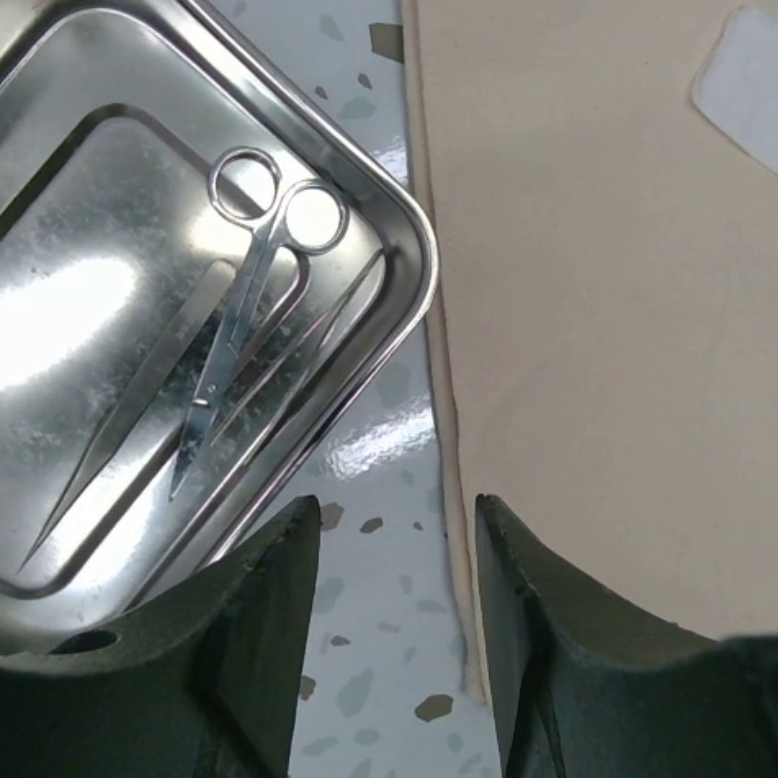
**Quick check: fingertips to the scissors located at x=272, y=232, along the approach axis, how far?**
approx. 12.6 cm

**What's the distance to the shiny rectangular metal tray located at x=66, y=123 from the camera position?**
approx. 21.5 cm

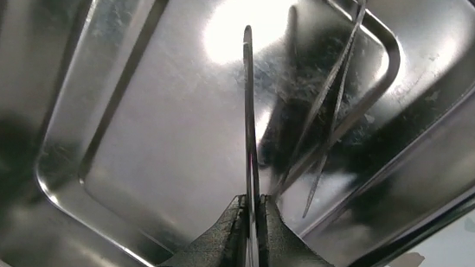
**Quick check: fingertips to the metal tray located at x=118, y=137, along the approach axis, how far?**
approx. 3.9 cm

